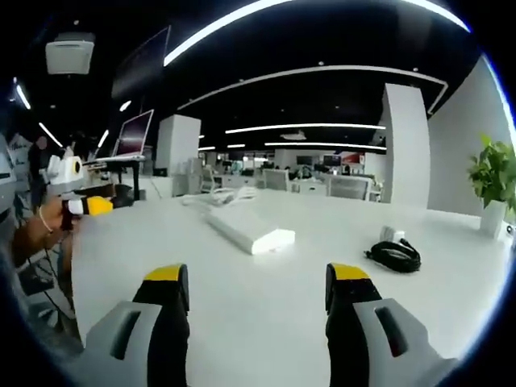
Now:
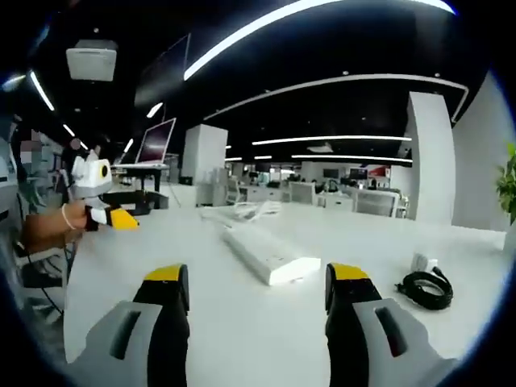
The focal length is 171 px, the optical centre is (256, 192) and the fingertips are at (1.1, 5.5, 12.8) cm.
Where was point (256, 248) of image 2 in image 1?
[237, 225]
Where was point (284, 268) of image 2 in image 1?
[265, 237]
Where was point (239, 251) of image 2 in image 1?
[222, 230]
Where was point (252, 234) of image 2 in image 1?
[232, 215]
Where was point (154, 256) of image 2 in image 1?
[145, 246]
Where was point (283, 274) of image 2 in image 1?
[264, 243]
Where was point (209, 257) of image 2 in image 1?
[196, 237]
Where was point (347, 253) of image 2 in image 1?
[323, 230]
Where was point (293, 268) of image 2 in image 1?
[273, 239]
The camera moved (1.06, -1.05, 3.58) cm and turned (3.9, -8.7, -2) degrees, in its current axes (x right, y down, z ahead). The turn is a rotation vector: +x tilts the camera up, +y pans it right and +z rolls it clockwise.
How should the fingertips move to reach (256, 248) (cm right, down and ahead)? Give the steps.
Same point in image 1: (237, 225)
Lens distortion: too large to triangulate
Depth by eye: about 28.3 cm
Right of the camera: about 0.1 cm
Down from the camera: about 9.7 cm
Offset = (right, down, depth) - fingertips = (0.1, 9.7, 28.3) - (1.1, 5.5, 12.8) = (-1.0, 4.2, 15.5) cm
Would closing now pinch that exact spot? no
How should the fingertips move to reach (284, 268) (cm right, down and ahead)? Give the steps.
Same point in image 1: (265, 237)
Lens distortion: too large to triangulate
Depth by eye: about 20.8 cm
Right of the camera: about 3.7 cm
Down from the camera: about 10.0 cm
Offset = (right, down, depth) - fingertips = (3.7, 10.0, 20.8) - (1.1, 5.5, 12.8) = (2.6, 4.5, 8.0) cm
Would closing now pinch that exact spot? no
